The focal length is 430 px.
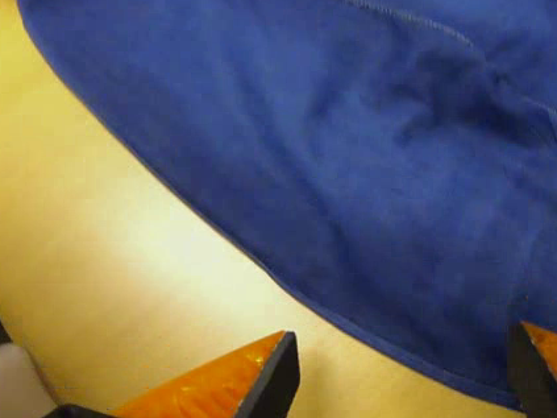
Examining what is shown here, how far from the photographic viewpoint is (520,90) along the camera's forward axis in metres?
0.230

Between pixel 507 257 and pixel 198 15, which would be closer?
pixel 507 257

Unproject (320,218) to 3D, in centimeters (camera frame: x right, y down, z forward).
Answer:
(2.2, 0.5, 21.9)

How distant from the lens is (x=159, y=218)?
0.767 feet

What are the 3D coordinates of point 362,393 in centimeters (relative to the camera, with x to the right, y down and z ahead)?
(3.4, 10.3, 18.7)

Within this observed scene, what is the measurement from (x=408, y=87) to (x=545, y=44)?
13.0cm

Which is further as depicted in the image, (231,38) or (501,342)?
(231,38)

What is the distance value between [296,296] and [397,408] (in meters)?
0.080

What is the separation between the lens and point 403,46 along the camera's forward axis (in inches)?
9.82

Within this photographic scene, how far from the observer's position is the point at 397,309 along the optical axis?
0.198 metres

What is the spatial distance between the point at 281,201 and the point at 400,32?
0.155 m

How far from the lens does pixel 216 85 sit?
0.257m

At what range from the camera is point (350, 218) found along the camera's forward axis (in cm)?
21.7

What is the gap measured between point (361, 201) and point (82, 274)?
0.551 ft

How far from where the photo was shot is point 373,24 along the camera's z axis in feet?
0.858

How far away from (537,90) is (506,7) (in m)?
0.103

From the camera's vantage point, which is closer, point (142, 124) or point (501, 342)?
point (501, 342)

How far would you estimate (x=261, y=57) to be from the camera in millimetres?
261

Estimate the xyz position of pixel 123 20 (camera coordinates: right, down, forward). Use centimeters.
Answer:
(-13.4, -15.7, 29.0)

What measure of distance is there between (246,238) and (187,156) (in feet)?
0.211

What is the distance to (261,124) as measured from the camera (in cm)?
24.2
